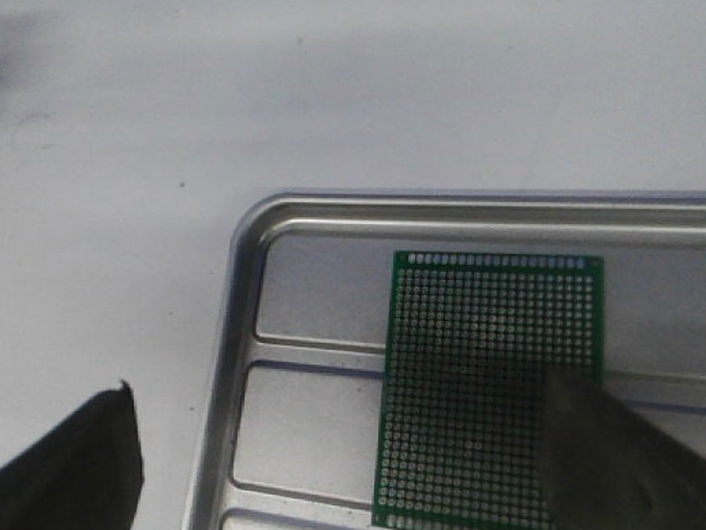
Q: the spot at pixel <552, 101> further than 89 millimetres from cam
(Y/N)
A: Y
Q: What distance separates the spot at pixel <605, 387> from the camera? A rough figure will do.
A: 188 millimetres
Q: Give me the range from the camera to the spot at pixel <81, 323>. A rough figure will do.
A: 242 millimetres
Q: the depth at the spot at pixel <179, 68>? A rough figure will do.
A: 263 millimetres
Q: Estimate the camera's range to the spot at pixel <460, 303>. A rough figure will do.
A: 204 millimetres
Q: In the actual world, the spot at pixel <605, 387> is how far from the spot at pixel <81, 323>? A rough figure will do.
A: 176 millimetres
